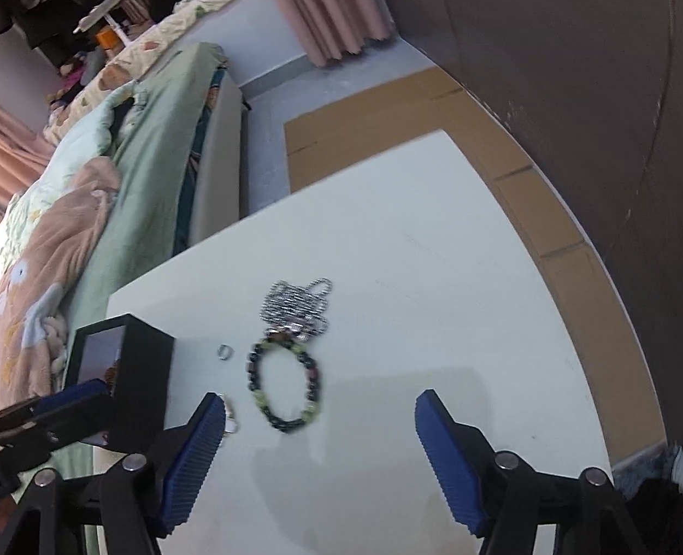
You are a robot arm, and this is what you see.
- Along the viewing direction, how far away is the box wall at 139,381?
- about 23.4 cm
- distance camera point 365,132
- about 105.8 cm
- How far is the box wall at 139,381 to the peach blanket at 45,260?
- about 44.3 cm
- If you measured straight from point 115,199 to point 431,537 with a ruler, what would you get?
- about 71.3 cm
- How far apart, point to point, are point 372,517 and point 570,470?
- about 11.8 cm
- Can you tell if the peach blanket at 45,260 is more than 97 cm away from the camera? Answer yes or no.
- no
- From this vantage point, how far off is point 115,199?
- about 54.6 cm
